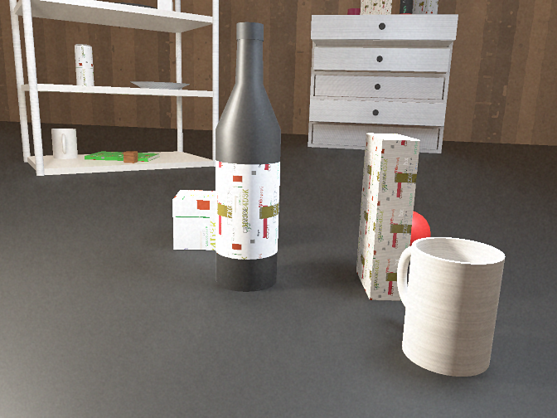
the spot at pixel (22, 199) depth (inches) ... 39.1
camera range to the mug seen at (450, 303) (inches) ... 14.9
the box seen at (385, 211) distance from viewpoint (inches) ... 20.1
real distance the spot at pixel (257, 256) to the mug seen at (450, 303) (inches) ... 9.2
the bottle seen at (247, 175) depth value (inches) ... 20.4
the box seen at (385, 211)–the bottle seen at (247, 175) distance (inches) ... 6.2
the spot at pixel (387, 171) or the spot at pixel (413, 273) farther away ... spot at pixel (387, 171)
